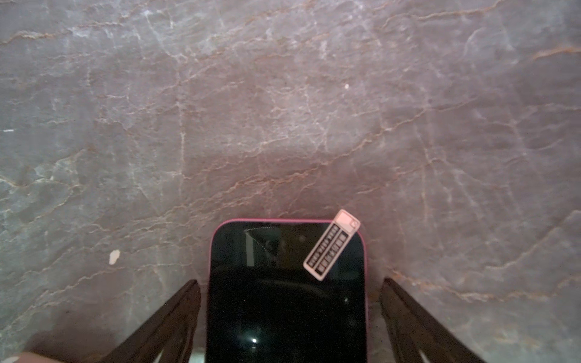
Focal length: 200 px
Relative to where the hand is now, is the small white sticker @ (329,246) left or right?
A: right
B: left
A
How far to go forward till I'm level with the small white sticker @ (329,246)? Answer in millimeters.
7 mm
State the distance between the gripper fingertips and the phone @ (281,315). Answer in millimeters.
9 mm
In the wrist cam, what up/down offset separates the end effector's pointing axis from the small white sticker @ (329,246)?
A: up: 21 mm
B: down: 21 mm
A
